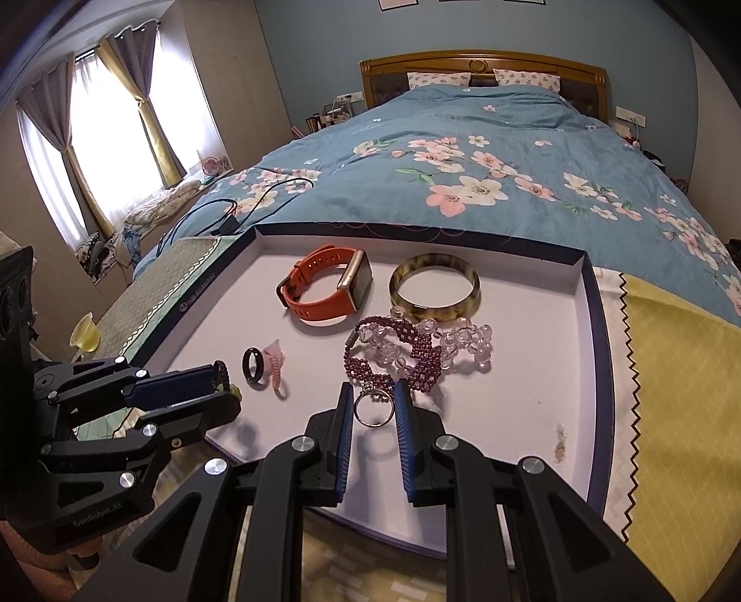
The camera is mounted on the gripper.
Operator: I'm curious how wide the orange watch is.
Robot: 2.8 in.
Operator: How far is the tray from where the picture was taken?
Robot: 5.0 in.
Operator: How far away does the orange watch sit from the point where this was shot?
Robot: 7.2 in.
